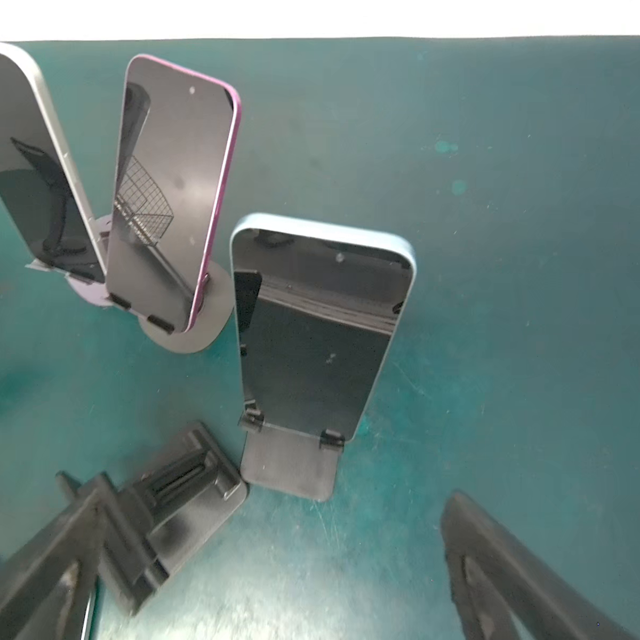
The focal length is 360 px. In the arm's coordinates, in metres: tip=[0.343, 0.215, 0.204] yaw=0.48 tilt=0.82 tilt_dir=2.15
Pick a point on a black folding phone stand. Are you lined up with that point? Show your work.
Black folding phone stand: pixel (288, 465)
Going straight down, the gripper lands at: (295, 470)
Offset right in the image ~ -0.005 m
Offset up in the image ~ 0.004 m
Image right, in the arm's axes = (cos(yaw), sin(yaw)) = (cos(0.48), sin(0.48)) = (0.887, 0.462)
Image up, in the arm's axes = (-sin(yaw), cos(yaw)) = (-0.462, 0.887)
Move = offset right * image right + offset up * image up = -0.005 * (0.887, 0.462) + 0.004 * (-0.462, 0.887) = (-0.006, 0.001) m
Target = tip + move = (0.343, 0.215) + (-0.006, 0.001) = (0.337, 0.216) m
Distance to move = sqrt((-0.006)**2 + 0.001**2) = 0.006 m
Lined up (within 0.02 m)? 0.006 < 0.02, so yes
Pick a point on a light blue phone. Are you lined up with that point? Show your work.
Light blue phone: pixel (319, 332)
Going straight down, the gripper lands at: (295, 470)
Offset right in the image ~ 0.018 m
Offset up in the image ~ 0.061 m
Image right, in the arm's axes = (cos(yaw), sin(yaw)) = (cos(0.48), sin(0.48)) = (0.887, 0.462)
Image up, in the arm's axes = (-sin(yaw), cos(yaw)) = (-0.462, 0.887)
Move = offset right * image right + offset up * image up = 0.018 * (0.887, 0.462) + 0.061 * (-0.462, 0.887) = (-0.012, 0.062) m
Target = tip + move = (0.343, 0.215) + (-0.012, 0.062) = (0.331, 0.277) m
Distance to move = sqrt((-0.012)**2 + 0.062**2) = 0.063 m
Lined up (within 0.02 m)? 0.063 >= 0.02, so no
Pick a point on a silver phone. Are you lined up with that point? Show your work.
Silver phone: pixel (8, 155)
Going straight down, the gripper lands at: (295, 470)
Offset right in the image ~ -0.161 m
Offset up in the image ~ 0.168 m
Image right, in the arm's axes = (cos(yaw), sin(yaw)) = (cos(0.48), sin(0.48)) = (0.887, 0.462)
Image up, in the arm's axes = (-sin(yaw), cos(yaw)) = (-0.462, 0.887)
Move = offset right * image right + offset up * image up = -0.161 * (0.887, 0.462) + 0.168 * (-0.462, 0.887) = (-0.220, 0.075) m
Target = tip + move = (0.343, 0.215) + (-0.220, 0.075) = (0.123, 0.290) m
Distance to move = sqrt((-0.220)**2 + 0.075**2) = 0.232 m
Lined up (within 0.02 m)? 0.232 >= 0.02, so no
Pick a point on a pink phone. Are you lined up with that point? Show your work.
Pink phone: pixel (175, 193)
Going straight down, the gripper lands at: (295, 470)
Offset right in the image ~ -0.062 m
Offset up in the image ~ 0.149 m
Image right, in the arm's axes = (cos(yaw), sin(yaw)) = (cos(0.48), sin(0.48)) = (0.887, 0.462)
Image up, in the arm's axes = (-sin(yaw), cos(yaw)) = (-0.462, 0.887)
Move = offset right * image right + offset up * image up = -0.062 * (0.887, 0.462) + 0.149 * (-0.462, 0.887) = (-0.124, 0.104) m
Target = tip + move = (0.343, 0.215) + (-0.124, 0.104) = (0.219, 0.319) m
Distance to move = sqrt((-0.124)**2 + 0.104**2) = 0.162 m
Lined up (within 0.02 m)? 0.162 >= 0.02, so no
